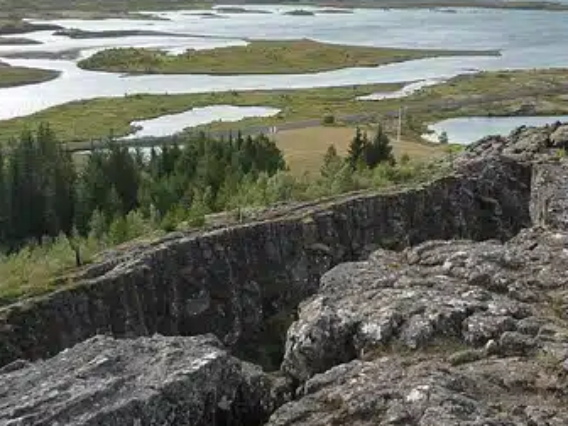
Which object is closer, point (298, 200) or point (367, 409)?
point (367, 409)

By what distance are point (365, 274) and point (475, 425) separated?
28.3 ft

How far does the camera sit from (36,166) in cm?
6568

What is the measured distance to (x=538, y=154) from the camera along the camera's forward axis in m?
48.4

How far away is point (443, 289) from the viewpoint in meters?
21.9

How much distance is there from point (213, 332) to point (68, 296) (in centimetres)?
677

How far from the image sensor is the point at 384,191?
40.1 m

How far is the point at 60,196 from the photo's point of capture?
64629 mm

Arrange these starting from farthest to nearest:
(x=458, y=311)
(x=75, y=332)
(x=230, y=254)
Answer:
(x=230, y=254)
(x=75, y=332)
(x=458, y=311)

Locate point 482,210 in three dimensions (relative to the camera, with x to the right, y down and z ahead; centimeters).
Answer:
(998, -12, 4158)

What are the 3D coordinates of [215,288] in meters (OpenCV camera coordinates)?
(-2.70, 2.99, 33.63)

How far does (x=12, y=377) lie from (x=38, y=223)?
155ft

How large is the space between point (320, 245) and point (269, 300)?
11.1 feet

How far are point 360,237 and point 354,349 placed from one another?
17.4m

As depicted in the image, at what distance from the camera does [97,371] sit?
1912 centimetres

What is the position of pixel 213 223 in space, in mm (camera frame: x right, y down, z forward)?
(-3016, 475, 36602)

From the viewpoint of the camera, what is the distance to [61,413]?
17.4 m

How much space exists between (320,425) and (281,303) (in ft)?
61.2

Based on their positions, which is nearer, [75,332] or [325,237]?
[75,332]

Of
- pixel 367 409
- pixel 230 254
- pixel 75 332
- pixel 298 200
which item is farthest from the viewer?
pixel 298 200

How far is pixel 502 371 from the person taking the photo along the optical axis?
1796 centimetres

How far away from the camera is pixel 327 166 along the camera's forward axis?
57184 mm

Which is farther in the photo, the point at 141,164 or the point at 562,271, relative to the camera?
the point at 141,164
